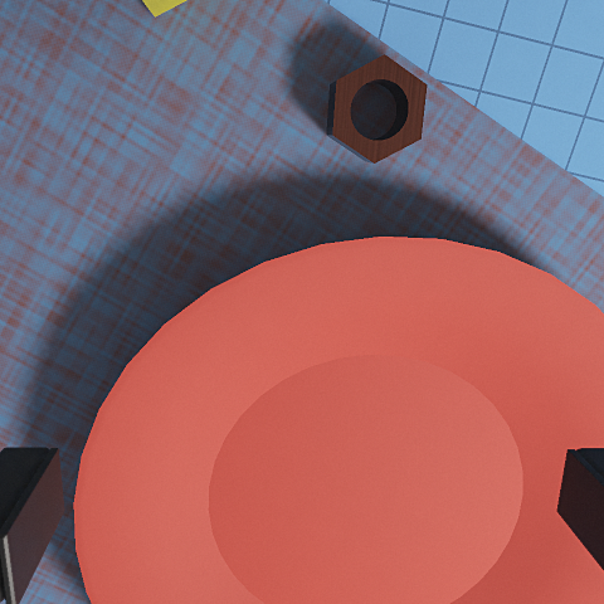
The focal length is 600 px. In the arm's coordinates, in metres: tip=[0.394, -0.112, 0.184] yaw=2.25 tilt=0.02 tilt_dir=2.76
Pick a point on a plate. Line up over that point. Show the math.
Plate: pixel (361, 436)
Spot straight below the gripper: (279, 315)
Error right in the image ≈ 0.029 m
Error up in the image ≈ -0.047 m
Image right, in the arm's axes = (cos(yaw), sin(yaw)) = (cos(2.25), sin(2.25)) = (-0.628, 0.778)
Image up, in the arm's axes = (-sin(yaw), cos(yaw)) = (-0.778, -0.628)
Move = error right × image right + error up × image up = 0.029 × (-0.628, 0.778) + (-0.047) × (-0.778, -0.628) = (0.018, 0.052) m
Goal = tip + move = (0.394, -0.112) + (0.018, 0.052) = (0.412, -0.060) m
Distance to move = √(0.018² + 0.052²) = 0.055 m
Lined up before moving (within 0.02 m)? 0.055 ≥ 0.02, so no
